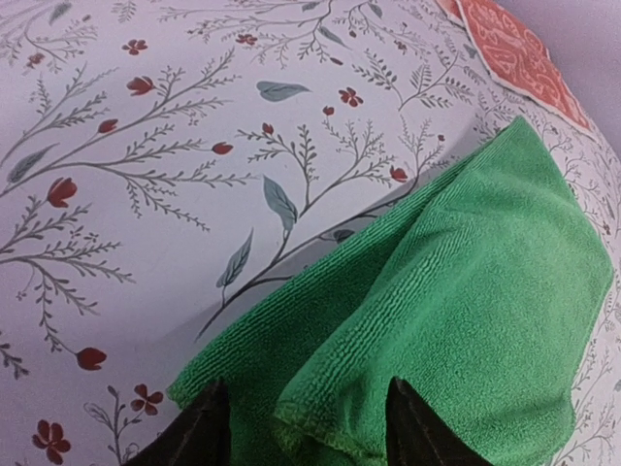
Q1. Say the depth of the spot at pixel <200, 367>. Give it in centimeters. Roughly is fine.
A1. approx. 10cm

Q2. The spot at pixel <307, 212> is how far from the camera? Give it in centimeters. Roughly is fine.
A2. approx. 15cm

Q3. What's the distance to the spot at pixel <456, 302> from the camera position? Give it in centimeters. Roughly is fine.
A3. approx. 14cm

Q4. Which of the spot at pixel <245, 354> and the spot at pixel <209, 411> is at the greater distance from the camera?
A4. the spot at pixel <245, 354>

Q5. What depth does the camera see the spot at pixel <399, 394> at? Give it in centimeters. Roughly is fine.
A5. approx. 8cm

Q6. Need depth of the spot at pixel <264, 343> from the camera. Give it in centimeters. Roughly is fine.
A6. approx. 11cm

